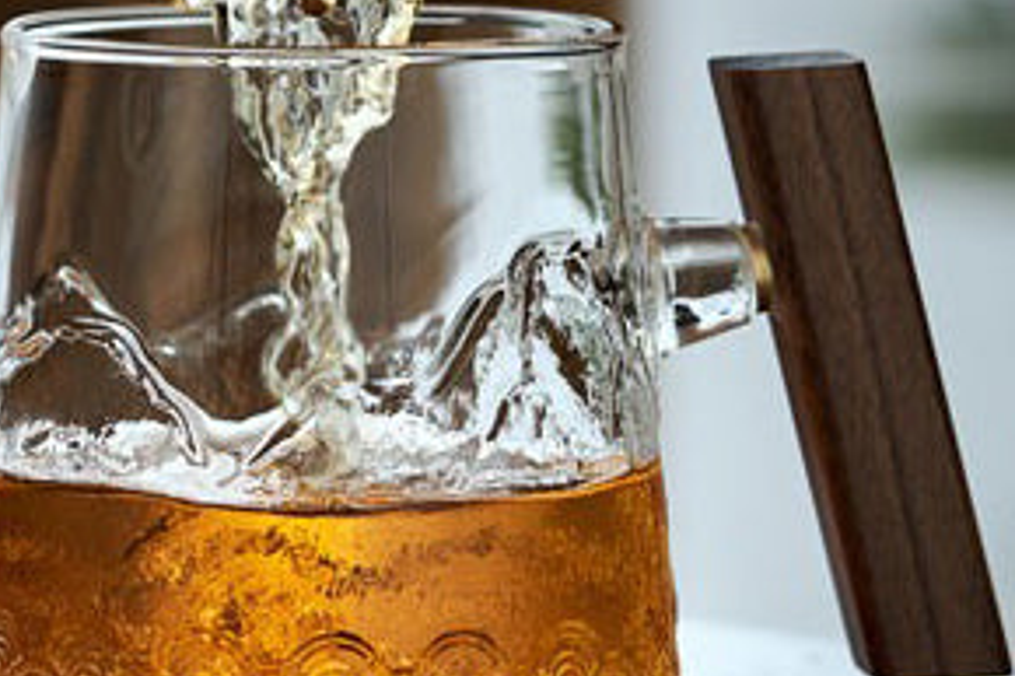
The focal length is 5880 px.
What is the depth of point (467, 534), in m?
0.69
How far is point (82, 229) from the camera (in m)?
0.70
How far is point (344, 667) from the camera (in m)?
0.69
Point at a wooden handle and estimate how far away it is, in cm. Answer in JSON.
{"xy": [859, 369], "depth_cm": 73.8}
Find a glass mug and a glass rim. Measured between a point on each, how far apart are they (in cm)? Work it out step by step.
Glass mug: at (379, 523), depth ≈ 68.6 cm
Glass rim: at (211, 50), depth ≈ 69.2 cm
Gap in the image plane ≈ 5.8 cm
Depth gap = 69.2 - 68.6 = 0.6 cm
Total distance = √(gap in the image plane² + depth gap²) = √(5.8² + 0.6²) = 5.8 cm
